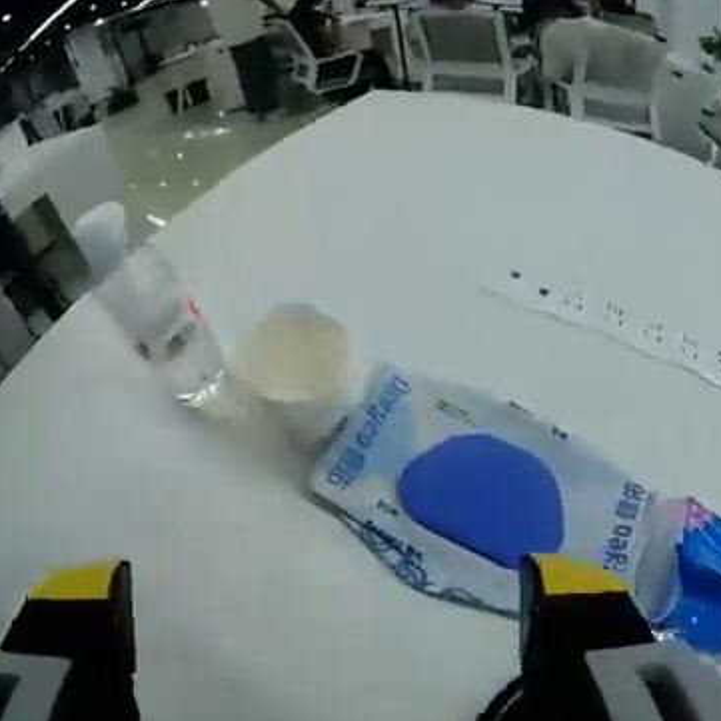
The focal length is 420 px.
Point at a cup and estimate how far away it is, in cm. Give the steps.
Pixel: (296, 354)
Opposite edges: (263, 320), (344, 414)
Apparent span = √((344 − 263)² + (414 − 320)²) = 124 px
Actual span ≈ 7.7 cm
Distance from the camera = focal length × actual span ÷ apparent span = 420 × 7.7 ÷ 124 = 26.1 cm
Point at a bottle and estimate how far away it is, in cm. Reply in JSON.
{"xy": [140, 292], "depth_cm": 24.9}
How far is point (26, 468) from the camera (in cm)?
33.9
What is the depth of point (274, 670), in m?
0.21
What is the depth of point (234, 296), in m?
0.42
